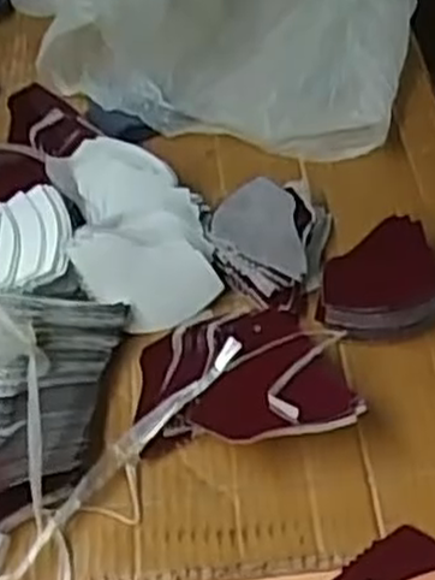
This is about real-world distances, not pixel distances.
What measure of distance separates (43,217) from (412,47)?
407 mm

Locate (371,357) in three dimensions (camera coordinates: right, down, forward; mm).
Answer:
(109, 48, 622)

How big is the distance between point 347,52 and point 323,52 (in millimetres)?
23

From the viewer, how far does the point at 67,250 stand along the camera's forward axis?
63.5cm

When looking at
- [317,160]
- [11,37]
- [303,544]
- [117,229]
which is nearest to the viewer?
[303,544]

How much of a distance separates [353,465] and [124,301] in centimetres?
20.2

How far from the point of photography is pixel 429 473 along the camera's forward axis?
56.0 cm

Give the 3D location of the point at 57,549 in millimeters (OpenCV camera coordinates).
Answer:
(-97, 156, 542)

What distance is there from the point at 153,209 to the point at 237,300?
92 mm

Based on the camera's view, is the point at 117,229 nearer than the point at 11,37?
Yes

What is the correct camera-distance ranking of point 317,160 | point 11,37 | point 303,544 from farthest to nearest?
point 11,37 → point 317,160 → point 303,544

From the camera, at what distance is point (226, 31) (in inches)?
36.07

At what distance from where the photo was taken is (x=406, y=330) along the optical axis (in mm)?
624

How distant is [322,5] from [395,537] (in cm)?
56.9

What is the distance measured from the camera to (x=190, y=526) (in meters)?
0.550

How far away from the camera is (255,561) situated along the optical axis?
1.747 ft

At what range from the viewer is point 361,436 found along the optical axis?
0.573 m

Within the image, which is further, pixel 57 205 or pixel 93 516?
pixel 57 205

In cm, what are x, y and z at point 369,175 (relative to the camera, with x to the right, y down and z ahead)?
(13.3, -10.0, 77.1)

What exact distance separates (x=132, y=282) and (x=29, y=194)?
10.9 cm

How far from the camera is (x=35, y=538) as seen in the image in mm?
551

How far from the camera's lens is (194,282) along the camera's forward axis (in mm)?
650

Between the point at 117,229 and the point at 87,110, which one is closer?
the point at 117,229
